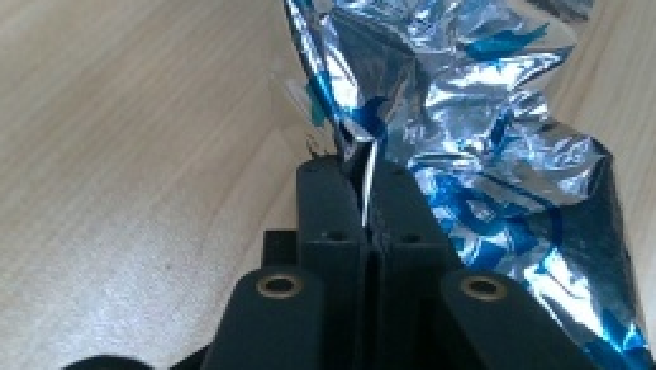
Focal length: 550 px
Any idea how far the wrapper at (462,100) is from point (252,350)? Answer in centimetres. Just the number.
8.7
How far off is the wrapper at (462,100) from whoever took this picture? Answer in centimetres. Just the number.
13.0
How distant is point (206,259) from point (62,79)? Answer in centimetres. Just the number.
6.4
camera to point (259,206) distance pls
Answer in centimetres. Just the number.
14.1
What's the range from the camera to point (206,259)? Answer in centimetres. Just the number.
13.3
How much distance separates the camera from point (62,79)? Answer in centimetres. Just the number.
14.7
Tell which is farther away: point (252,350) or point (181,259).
point (181,259)
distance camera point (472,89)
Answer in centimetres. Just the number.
13.1
